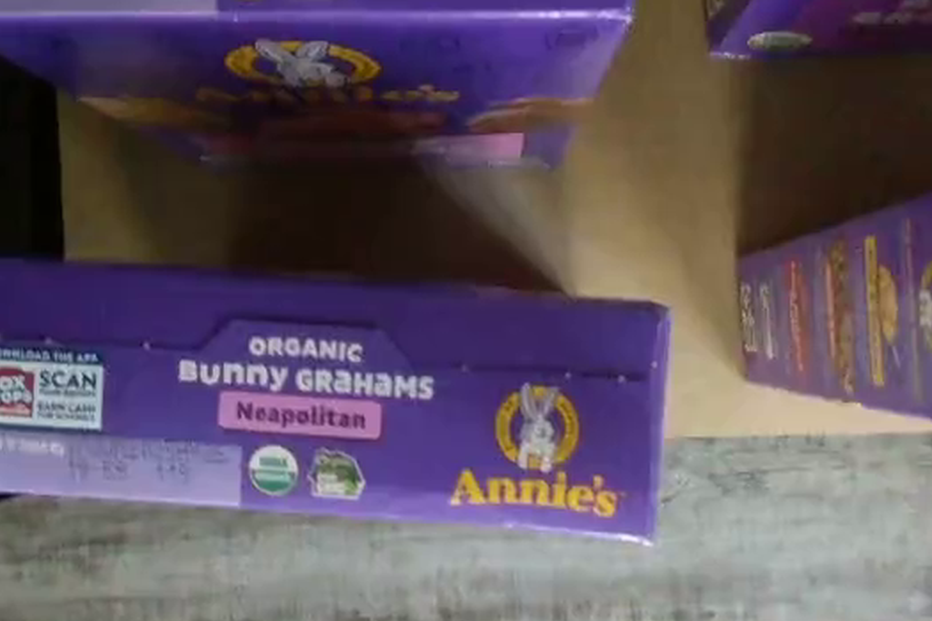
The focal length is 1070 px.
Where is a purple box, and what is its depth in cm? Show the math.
Location: (119, 384)
Edge pixels: (304, 512), (320, 282)
Size in pixels = sqrt((320 - 304)^2 + (512 - 282)^2) = 231 px
Real size: about 4.4 cm
Distance from the camera = focal length * real size / size in pixels = 1070 * 4.4 / 231 = 20.4 cm
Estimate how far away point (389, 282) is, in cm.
21.0
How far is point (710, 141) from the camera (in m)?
0.40
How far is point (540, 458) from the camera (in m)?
0.20
